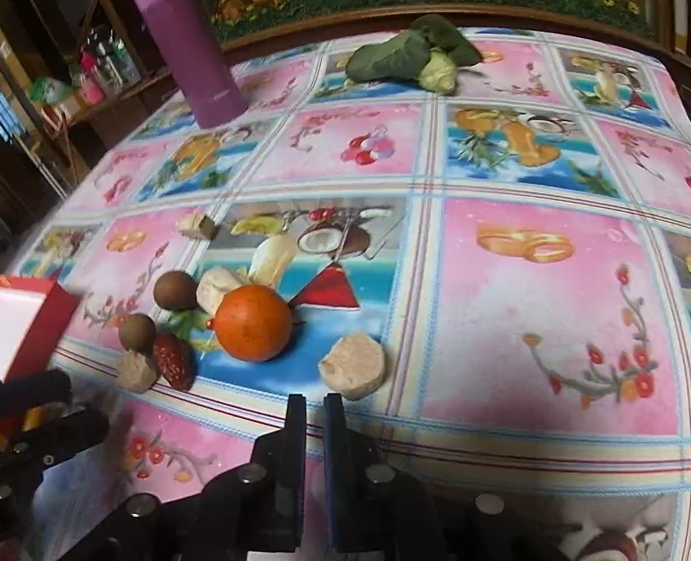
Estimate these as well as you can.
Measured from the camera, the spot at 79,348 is 19 centimeters away.
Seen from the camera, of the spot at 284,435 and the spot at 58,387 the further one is the spot at 58,387.
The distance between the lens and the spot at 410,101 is 30 centimeters.
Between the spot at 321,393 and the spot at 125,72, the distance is 184 centimeters.
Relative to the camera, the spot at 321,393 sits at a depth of 14 centimeters.
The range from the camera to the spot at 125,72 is 123 centimeters.
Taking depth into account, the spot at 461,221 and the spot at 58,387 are 25 centimeters apart.
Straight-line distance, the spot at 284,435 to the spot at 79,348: 19 centimeters.
